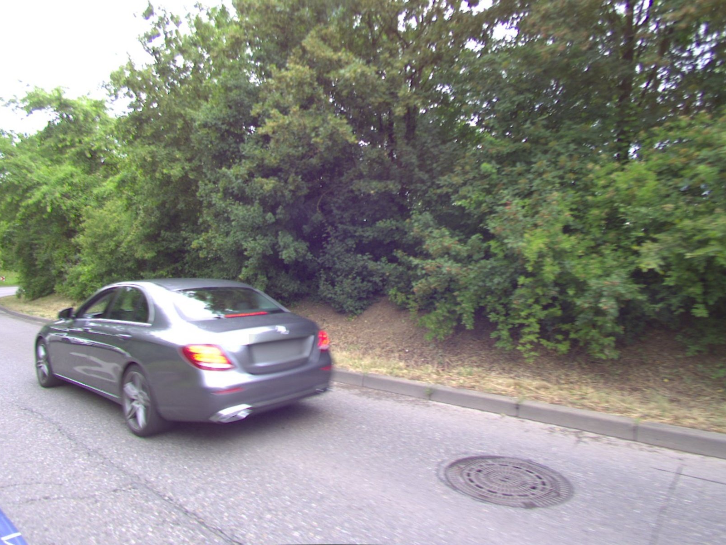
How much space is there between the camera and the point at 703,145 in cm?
552

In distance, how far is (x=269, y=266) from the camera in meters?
10.1

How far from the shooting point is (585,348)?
20.1ft

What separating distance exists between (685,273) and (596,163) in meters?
1.69

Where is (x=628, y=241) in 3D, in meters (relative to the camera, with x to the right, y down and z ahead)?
(3.34, -0.38, 5.95)

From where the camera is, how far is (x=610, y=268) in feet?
18.1

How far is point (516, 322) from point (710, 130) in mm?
3016

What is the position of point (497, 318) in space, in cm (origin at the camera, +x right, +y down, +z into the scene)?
(213, 71, 740)

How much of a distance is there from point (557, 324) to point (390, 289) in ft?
9.98

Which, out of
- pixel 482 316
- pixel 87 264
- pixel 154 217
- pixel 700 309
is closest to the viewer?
pixel 700 309

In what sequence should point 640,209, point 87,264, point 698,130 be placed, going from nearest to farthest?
point 698,130 → point 640,209 → point 87,264

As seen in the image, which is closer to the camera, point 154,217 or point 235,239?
point 235,239

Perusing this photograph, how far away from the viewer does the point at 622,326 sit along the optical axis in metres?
5.43

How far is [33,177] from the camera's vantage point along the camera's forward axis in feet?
60.9

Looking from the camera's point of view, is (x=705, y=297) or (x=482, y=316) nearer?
(x=705, y=297)

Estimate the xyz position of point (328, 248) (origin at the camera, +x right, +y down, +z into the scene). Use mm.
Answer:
(-853, -558, 10939)

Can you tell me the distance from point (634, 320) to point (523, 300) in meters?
1.32

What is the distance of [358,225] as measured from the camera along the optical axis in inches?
358

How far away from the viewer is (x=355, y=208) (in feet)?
29.5

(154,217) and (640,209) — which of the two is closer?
(640,209)

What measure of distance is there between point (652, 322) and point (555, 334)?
112cm

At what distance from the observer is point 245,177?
10.1 m

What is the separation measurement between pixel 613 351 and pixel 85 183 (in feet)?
73.9
